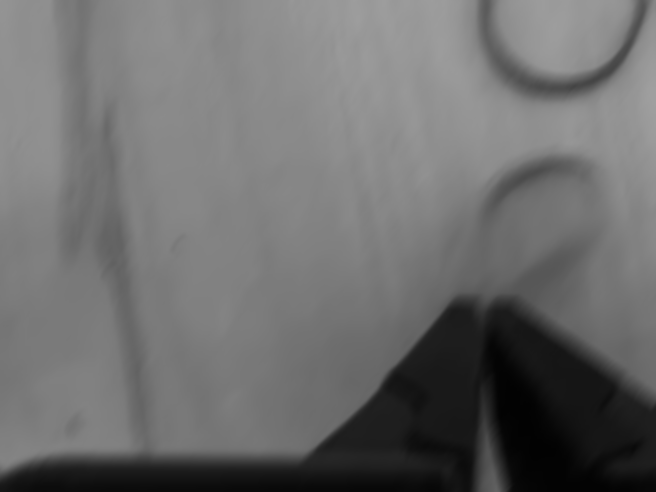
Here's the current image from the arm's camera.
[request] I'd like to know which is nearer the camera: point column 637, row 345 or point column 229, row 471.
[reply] Point column 229, row 471
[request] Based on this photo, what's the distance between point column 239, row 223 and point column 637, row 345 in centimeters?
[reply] 5.7 centimetres
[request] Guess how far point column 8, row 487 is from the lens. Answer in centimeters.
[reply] 3.9 centimetres
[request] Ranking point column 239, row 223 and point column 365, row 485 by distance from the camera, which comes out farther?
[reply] Point column 239, row 223
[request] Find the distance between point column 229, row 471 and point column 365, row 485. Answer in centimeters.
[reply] 0.8 centimetres
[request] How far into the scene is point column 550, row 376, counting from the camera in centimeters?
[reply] 7.4 centimetres
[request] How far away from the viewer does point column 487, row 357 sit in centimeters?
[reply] 8.9 centimetres
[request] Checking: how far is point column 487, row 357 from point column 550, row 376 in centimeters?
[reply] 1.6 centimetres
